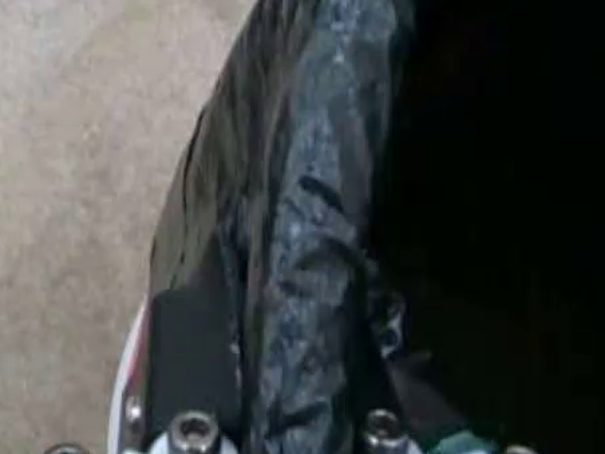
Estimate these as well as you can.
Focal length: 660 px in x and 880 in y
Input: Tell me which of the spot at pixel x=24, y=102 and the spot at pixel x=66, y=330 is more distant from the lens.
Output: The spot at pixel x=24, y=102.
Input: Need depth of the spot at pixel x=2, y=324 from the camera.
Output: Approximately 40.6 cm.
Input: How far from the camera would you say the spot at pixel x=67, y=310 is?
Output: Approximately 42.4 cm.
